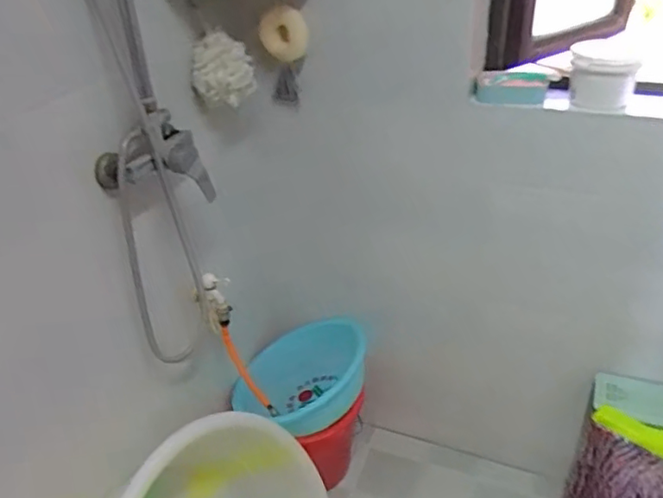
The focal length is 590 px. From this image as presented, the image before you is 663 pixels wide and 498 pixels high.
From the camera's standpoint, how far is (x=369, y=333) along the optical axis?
1.811 m

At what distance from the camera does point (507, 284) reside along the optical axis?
161.2 centimetres

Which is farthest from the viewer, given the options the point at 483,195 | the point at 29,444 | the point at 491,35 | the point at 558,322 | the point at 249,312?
the point at 249,312

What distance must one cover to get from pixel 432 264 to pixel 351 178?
1.102ft

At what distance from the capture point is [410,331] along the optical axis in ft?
5.836

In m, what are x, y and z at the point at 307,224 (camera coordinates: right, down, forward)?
(-0.069, -0.071, 1.713)

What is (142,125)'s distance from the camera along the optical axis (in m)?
1.029

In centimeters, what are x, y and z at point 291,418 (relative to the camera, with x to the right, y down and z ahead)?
(-9.2, 39.0, 136.1)

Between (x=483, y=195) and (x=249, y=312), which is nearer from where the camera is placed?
(x=483, y=195)

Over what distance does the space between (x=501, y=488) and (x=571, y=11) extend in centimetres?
121.8

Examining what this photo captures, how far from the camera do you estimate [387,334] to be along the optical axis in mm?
1793

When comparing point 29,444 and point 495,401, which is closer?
point 29,444

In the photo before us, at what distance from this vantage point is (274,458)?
4.492 ft

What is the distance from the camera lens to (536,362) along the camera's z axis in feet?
5.487

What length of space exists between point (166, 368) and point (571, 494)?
97.5 cm

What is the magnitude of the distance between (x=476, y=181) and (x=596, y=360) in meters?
0.615

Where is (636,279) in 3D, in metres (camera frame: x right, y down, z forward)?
(0.757, 0.076, 1.466)

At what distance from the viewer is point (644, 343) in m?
1.517

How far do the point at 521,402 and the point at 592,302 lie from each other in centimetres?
36.3

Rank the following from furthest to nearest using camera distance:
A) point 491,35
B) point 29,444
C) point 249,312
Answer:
point 249,312 > point 491,35 > point 29,444

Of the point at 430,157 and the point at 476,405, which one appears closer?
the point at 430,157

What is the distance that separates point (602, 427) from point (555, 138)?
0.614 meters

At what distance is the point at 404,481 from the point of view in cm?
164.8
